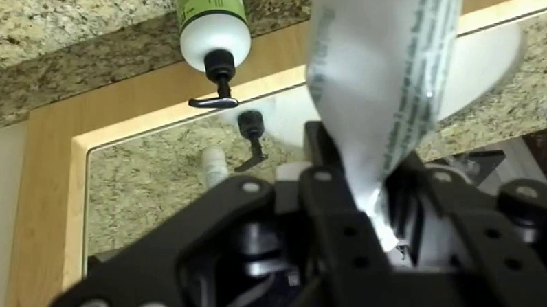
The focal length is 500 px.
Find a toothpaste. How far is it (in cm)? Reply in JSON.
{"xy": [387, 5], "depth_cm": 11.4}
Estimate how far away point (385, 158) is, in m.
0.13
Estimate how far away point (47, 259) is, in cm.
43.3
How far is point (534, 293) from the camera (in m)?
0.08
